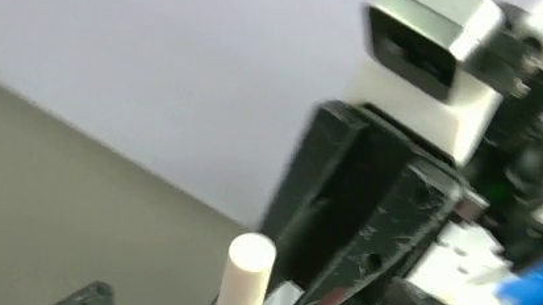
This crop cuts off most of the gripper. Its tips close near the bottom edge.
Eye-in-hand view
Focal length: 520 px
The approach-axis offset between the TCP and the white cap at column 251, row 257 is 0.015 meters.
